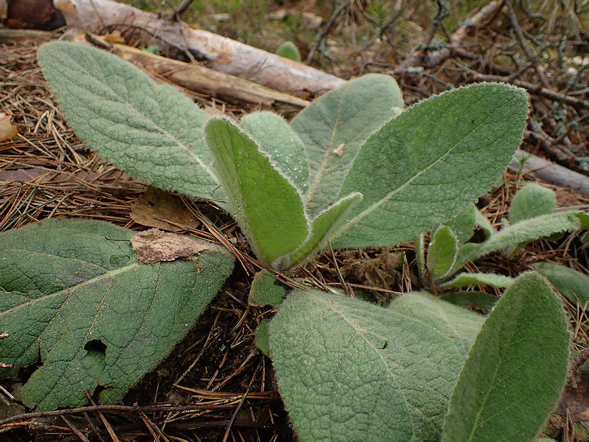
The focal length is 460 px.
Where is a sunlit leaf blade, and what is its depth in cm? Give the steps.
Location: (433, 162)
Opposite edges: (336, 240), (523, 90)
Apparent span = sqrt((523 - 336)**2 + (240 - 90)**2) = 240 px
Actual span ~ 16.7 cm
Depth = focal length * actual span / apparent span = 460 * 16.7 / 240 = 32.0 cm
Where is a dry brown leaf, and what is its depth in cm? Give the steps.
Location: (165, 246)
Opposite edges: (132, 246), (213, 246)
Apparent span = 213 - 132 = 81 px
Actual span ~ 5.6 cm
Depth = focal length * actual span / apparent span = 460 * 5.6 / 81 = 31.8 cm
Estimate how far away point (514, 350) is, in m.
0.23
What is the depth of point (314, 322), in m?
0.28
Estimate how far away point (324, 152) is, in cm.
39.6
